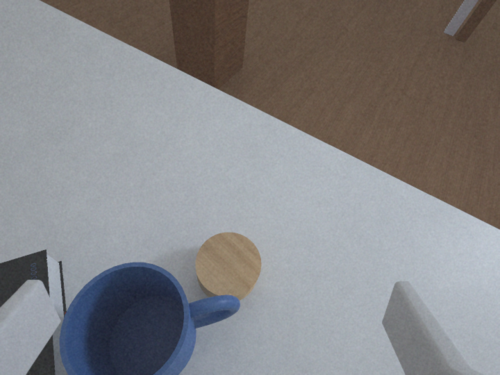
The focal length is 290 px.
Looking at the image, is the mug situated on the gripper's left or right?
left
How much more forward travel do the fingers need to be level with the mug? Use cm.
9.8
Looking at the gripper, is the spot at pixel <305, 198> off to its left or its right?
right
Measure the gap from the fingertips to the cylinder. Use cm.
17.2
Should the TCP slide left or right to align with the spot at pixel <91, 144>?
left
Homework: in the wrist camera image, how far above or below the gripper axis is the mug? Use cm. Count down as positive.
14.4
